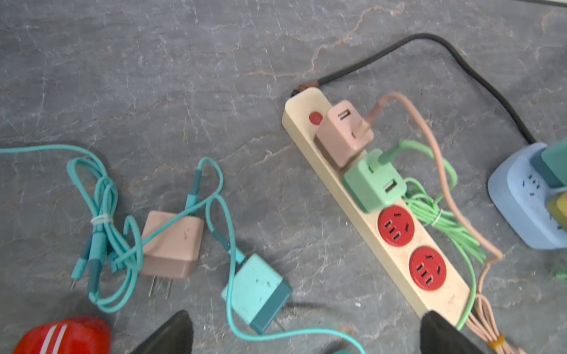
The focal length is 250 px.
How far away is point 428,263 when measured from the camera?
216mm

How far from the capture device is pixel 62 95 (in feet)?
0.866

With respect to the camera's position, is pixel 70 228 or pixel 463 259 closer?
pixel 70 228

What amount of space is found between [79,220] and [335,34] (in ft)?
1.100

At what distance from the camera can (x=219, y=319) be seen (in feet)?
0.722

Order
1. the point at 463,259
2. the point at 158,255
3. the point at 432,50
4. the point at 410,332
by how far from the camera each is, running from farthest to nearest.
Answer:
the point at 432,50, the point at 463,259, the point at 410,332, the point at 158,255

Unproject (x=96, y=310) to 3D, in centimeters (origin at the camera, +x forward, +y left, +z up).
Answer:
(21.5, 14.8, -10.0)

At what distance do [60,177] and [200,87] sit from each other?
14.6 cm

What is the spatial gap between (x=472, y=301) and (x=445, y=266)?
0.035 m

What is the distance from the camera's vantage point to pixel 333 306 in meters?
0.230

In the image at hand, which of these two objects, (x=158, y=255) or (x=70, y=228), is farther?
(x=70, y=228)

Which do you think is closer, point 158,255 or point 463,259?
point 158,255

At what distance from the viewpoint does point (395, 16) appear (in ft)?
1.135

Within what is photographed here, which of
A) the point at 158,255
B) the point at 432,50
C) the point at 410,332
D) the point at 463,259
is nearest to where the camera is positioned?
the point at 158,255

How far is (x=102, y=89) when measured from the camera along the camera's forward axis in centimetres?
27.0

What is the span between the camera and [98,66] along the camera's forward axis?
0.277 metres

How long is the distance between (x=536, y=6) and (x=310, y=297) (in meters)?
0.583

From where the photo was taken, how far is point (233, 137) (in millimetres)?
268

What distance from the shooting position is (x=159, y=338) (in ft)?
0.264

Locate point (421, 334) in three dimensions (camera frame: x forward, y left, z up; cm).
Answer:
(8.9, -5.2, -5.6)

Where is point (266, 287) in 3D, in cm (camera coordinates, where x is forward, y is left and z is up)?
(20.5, 1.3, -8.4)

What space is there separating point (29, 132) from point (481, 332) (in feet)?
1.505

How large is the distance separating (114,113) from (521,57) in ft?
1.808
